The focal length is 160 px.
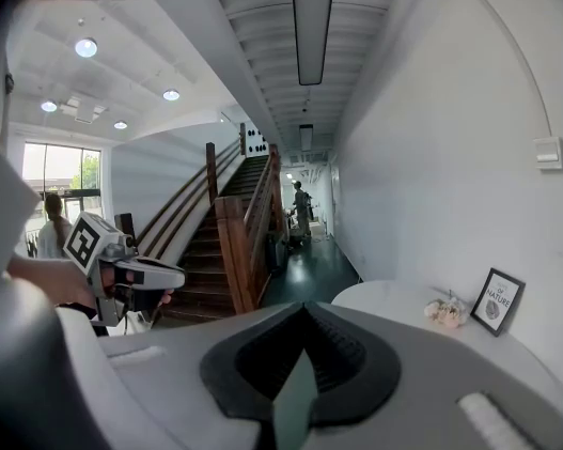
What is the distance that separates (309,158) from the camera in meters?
4.68

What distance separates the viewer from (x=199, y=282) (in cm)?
209.2

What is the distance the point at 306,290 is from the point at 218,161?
11.515 feet

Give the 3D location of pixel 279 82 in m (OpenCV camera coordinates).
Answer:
(-0.075, -1.687, 1.558)

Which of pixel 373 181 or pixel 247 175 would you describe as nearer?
pixel 373 181

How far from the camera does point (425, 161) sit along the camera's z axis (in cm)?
66.4

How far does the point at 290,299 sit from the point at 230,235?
4.237 ft

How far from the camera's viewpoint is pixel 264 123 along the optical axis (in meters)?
2.27

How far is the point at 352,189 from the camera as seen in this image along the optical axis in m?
2.30

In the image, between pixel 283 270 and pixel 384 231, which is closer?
pixel 384 231

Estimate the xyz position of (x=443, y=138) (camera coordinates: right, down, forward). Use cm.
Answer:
(77.0, -42.5, 49.1)

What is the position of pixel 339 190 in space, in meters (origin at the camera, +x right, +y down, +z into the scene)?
(1.242, -0.748, 3.308)

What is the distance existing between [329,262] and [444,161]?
8.930 ft

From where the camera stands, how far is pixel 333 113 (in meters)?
2.33

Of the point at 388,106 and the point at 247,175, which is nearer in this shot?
the point at 388,106

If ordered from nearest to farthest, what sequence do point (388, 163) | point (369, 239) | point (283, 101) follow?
point (388, 163) → point (369, 239) → point (283, 101)

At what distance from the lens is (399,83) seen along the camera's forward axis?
712 millimetres

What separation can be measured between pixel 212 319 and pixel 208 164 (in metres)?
3.05

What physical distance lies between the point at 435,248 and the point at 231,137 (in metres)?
5.55

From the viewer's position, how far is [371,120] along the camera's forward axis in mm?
1288

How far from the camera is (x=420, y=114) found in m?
0.61

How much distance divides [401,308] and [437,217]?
0.52 m

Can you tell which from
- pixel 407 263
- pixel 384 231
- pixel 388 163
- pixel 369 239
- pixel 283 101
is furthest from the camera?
pixel 283 101
